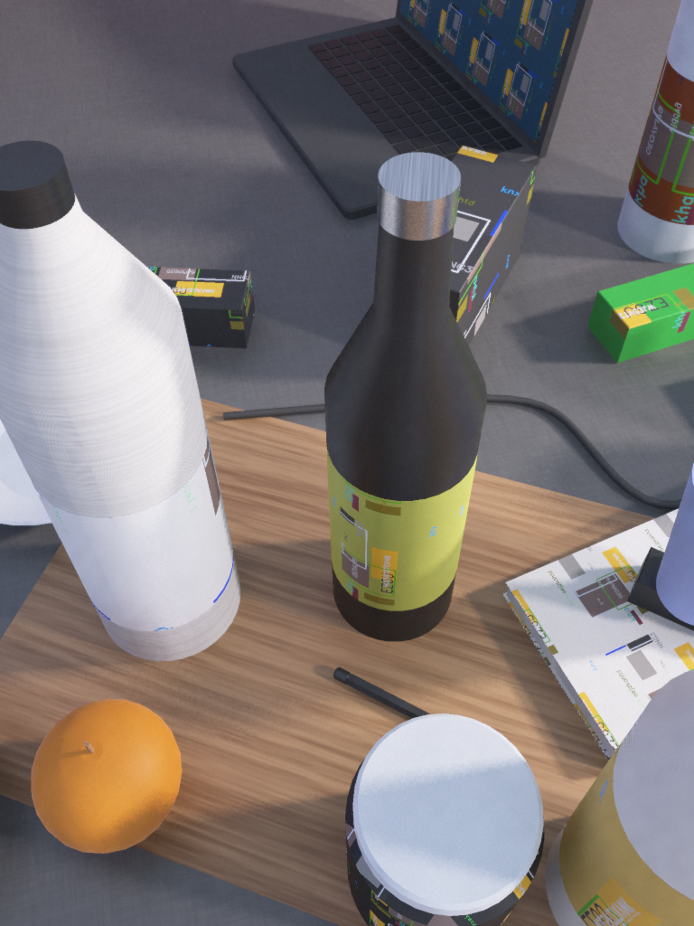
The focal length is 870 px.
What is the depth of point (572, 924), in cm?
41.6
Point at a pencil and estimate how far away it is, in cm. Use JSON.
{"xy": [378, 694], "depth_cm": 50.3}
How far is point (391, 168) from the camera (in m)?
0.318
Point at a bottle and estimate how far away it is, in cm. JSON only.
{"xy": [404, 417], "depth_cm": 37.4}
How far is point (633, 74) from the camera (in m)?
0.930
